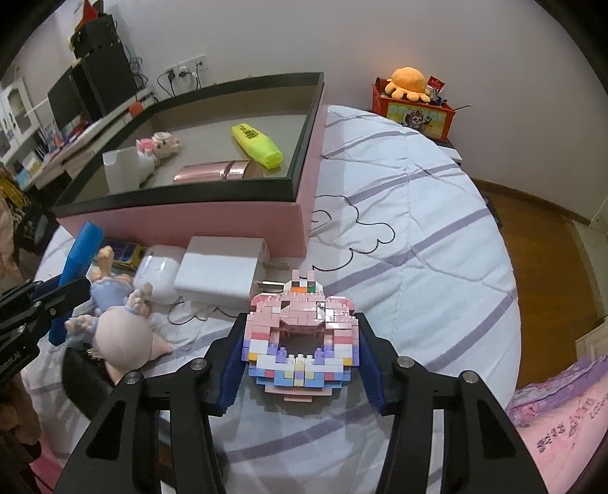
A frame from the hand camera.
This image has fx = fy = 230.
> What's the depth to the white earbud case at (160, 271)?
It's about 0.134 m away.
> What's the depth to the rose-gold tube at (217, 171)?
It's about 0.128 m away.
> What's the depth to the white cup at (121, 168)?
It's about 0.170 m away.
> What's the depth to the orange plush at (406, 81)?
It's about 0.626 m away.
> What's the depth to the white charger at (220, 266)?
It's about 0.126 m away.
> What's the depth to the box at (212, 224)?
It's about 0.133 m away.
